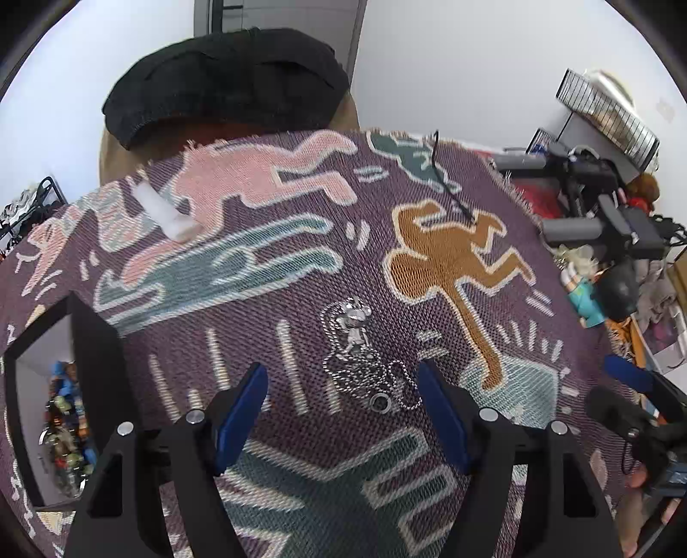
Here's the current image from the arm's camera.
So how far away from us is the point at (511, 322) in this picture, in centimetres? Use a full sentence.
From where the picture was taken, the point at (511, 322) is about 19.9 centimetres away.
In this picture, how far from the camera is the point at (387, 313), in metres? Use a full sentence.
The point at (387, 313) has a depth from the camera of 0.188 metres.
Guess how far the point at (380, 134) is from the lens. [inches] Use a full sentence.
The z-distance from the camera to the point at (380, 134) is 12.2 inches.
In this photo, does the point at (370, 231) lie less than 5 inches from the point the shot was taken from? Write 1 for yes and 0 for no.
0
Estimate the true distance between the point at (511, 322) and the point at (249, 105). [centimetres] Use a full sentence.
The Euclidean distance from the point at (511, 322) to the point at (249, 105) measures 50.2 centimetres.
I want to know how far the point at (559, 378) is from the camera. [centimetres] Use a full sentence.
Measured from the camera, the point at (559, 378) is 17.5 centimetres away.
